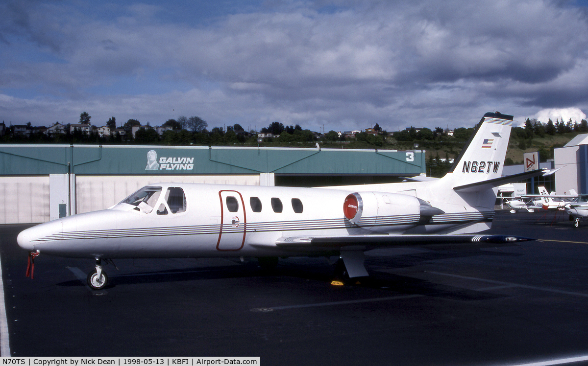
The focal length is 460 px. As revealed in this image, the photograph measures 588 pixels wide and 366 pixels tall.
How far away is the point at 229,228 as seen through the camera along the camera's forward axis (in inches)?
426

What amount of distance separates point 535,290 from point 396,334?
17.0 feet

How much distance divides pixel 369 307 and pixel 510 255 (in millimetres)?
9777

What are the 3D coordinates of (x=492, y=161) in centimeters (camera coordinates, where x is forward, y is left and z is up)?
(1427, -614, 68)

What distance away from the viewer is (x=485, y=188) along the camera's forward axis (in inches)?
528

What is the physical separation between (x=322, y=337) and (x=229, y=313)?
2.17 metres

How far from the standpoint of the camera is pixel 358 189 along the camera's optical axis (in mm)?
13727

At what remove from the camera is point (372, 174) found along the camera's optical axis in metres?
45.3

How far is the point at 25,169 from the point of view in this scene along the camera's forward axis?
1431 inches

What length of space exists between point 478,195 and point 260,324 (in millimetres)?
8726

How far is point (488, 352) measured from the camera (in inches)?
244

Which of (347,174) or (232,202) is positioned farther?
(347,174)

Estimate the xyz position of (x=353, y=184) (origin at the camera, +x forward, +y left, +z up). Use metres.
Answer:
(47.44, -6.09, -0.13)

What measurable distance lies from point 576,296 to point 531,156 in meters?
54.7

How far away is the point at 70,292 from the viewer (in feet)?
33.6

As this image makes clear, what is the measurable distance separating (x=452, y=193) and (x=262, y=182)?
2899cm

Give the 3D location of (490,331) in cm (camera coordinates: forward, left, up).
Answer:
(723, -308, -233)

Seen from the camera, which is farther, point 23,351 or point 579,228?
point 579,228

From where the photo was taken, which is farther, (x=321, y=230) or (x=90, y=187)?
(x=90, y=187)

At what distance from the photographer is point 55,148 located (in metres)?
36.4

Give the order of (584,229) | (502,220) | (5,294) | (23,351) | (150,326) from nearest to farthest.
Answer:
(23,351) < (150,326) < (5,294) < (584,229) < (502,220)

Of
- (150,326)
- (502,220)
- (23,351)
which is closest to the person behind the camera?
(23,351)

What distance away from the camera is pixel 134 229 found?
32.9ft
